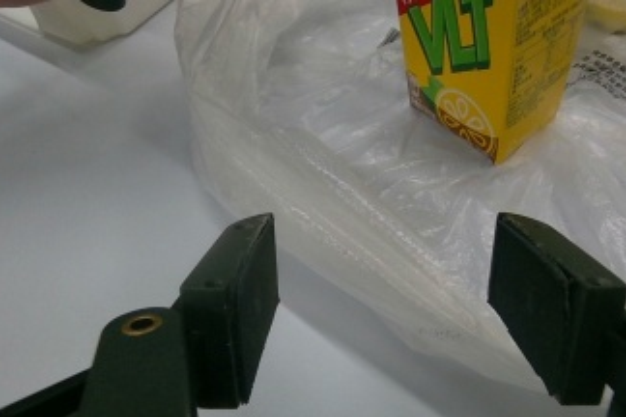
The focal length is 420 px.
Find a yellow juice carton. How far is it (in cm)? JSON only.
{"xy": [487, 47], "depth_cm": 15.3}
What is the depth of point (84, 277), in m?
0.218
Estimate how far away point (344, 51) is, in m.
0.269
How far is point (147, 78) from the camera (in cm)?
30.4
